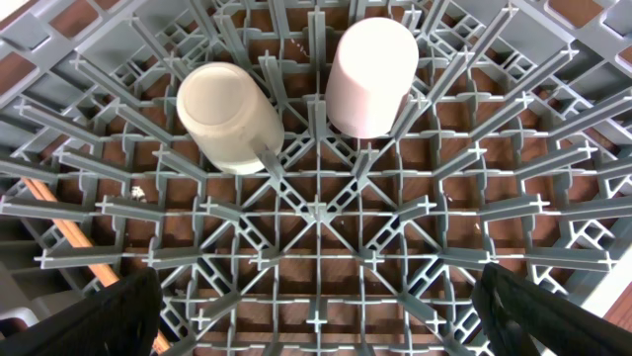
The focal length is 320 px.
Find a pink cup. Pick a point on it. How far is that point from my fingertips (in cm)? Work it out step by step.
Where the fingertips would meet: pixel (312, 294), depth ≈ 9.5 cm
Pink cup: pixel (373, 67), depth ≈ 22.0 cm
Ahead = object depth - fingertip depth = 22.0 - 9.5 = 12.5 cm
Right of the fingertips ≈ 4.2 cm
Down from the fingertips ≈ -10.9 cm
Distance = √(ahead² + right² + down²) = √(12.5² + 4.2² + (-10.9)²) = 17.1 cm
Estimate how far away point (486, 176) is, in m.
0.289
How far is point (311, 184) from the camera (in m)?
0.307
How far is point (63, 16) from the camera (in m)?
0.269
